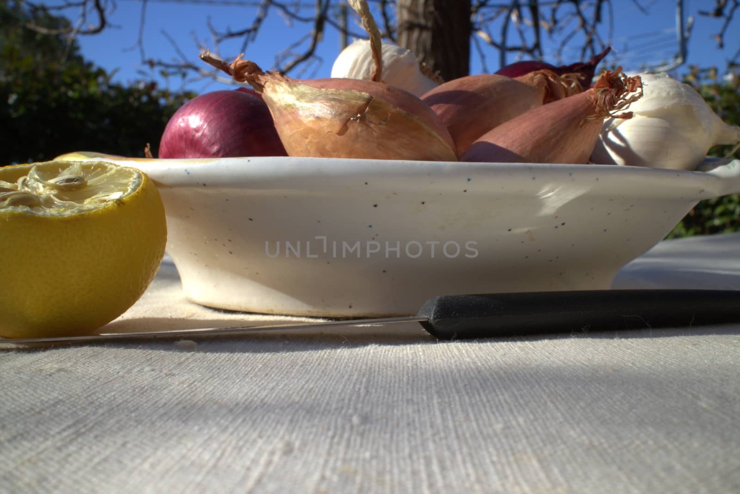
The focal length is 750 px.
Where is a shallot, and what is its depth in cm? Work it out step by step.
Location: (558, 125)
Edges: (464, 160), (642, 89)
Apparent span = √((642 − 464)² + (160 − 89)²) = 192 px
True span ≈ 6.7 cm
Distance from the camera = focal length × true span ÷ apparent span = 750 × 6.7 ÷ 192 = 26.2 cm
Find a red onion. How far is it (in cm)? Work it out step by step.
Location: (221, 127)
Edges: (162, 134), (273, 124)
Apparent span = √((273 − 162)² + (134 − 124)²) = 111 px
True span ≈ 4.3 cm
Distance from the camera = focal length × true span ÷ apparent span = 750 × 4.3 ÷ 111 = 29.1 cm
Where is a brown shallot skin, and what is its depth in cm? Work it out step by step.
Location: (347, 118)
Edges: (200, 55), (453, 146)
Apparent span = √((453 − 200)² + (146 − 55)²) = 269 px
True span ≈ 8.9 cm
Distance from the camera = focal length × true span ÷ apparent span = 750 × 8.9 ÷ 269 = 24.8 cm
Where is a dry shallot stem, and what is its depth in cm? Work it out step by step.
Location: (237, 70)
Edges: (200, 54), (263, 83)
Apparent span = √((263 − 200)² + (83 − 54)²) = 69 px
True span ≈ 2.6 cm
Distance from the camera = focal length × true span ÷ apparent span = 750 × 2.6 ÷ 69 = 28.3 cm
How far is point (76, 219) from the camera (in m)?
0.220
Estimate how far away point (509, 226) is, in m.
0.247
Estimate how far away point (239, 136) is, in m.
0.280
